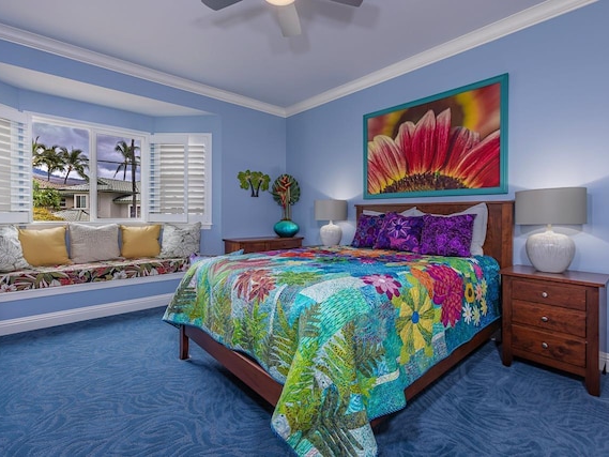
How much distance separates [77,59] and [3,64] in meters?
0.60

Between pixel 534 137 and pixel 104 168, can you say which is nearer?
pixel 534 137

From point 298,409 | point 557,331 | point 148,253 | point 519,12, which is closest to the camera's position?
point 298,409

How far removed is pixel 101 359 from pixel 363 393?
2204 mm

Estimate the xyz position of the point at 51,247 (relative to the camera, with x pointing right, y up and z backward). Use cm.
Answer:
(-275, -21, -360)

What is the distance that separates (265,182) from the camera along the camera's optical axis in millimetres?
5097

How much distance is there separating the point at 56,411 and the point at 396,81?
4.10 metres

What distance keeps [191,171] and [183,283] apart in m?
2.63

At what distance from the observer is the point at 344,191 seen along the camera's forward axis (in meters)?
4.38

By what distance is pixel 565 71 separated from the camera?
8.20 feet

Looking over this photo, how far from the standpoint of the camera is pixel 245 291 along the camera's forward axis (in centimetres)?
183

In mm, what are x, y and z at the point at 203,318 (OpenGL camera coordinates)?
(-685, -615, -2233)

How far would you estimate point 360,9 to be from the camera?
2.66 metres

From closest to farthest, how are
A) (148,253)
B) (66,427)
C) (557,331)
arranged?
1. (66,427)
2. (557,331)
3. (148,253)

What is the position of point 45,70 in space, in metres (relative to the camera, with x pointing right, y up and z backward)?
(-2.54, 1.55, -3.24)

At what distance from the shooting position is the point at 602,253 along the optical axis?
7.64ft

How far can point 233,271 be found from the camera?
206cm

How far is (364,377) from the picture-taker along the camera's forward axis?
1413 mm

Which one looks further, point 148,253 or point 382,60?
point 148,253

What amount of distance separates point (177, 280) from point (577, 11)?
4.76 meters

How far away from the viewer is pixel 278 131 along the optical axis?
526cm

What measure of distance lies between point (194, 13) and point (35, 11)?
130 centimetres

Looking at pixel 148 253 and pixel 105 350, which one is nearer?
pixel 105 350
